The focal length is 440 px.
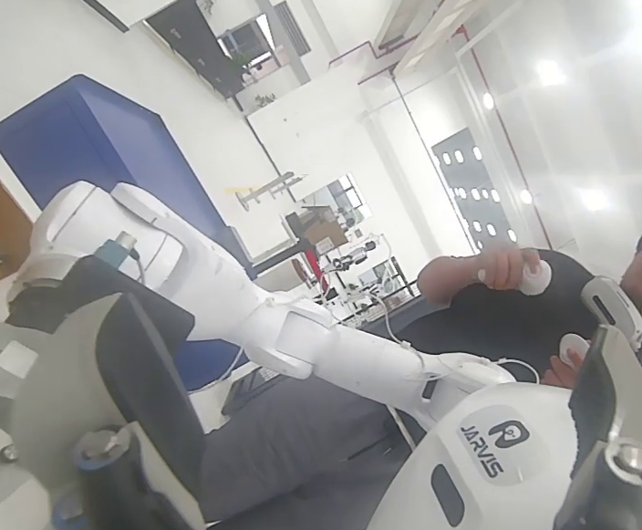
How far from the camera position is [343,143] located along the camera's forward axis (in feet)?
22.042

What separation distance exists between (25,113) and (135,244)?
67.1 cm

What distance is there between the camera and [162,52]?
19.756 ft

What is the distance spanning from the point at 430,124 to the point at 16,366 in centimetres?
716.1

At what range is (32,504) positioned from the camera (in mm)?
474

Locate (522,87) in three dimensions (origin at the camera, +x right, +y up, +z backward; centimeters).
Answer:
(266.4, 237.7, -571.1)

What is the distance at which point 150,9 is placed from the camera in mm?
4670

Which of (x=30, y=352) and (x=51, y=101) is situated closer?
(x=30, y=352)

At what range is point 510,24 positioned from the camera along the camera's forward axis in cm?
552.4

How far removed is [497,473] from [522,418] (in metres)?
0.063

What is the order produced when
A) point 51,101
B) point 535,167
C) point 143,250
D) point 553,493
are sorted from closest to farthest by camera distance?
point 553,493, point 143,250, point 51,101, point 535,167

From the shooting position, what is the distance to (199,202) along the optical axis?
120.9cm

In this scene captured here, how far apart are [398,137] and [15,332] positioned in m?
6.930

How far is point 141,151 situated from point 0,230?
0.437 metres

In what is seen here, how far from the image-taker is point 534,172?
6.131m

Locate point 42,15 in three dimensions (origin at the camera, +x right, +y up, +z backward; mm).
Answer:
(-1963, 1758, -3399)

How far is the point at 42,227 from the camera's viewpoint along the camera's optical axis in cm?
36.8

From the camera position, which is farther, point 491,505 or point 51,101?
point 51,101

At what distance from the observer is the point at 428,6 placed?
21.634 feet

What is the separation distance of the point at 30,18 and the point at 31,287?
3.733 m

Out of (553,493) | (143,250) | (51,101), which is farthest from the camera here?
(51,101)

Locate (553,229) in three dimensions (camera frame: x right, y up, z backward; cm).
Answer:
(345.4, 55.3, -617.4)

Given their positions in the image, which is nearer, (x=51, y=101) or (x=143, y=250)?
(x=143, y=250)
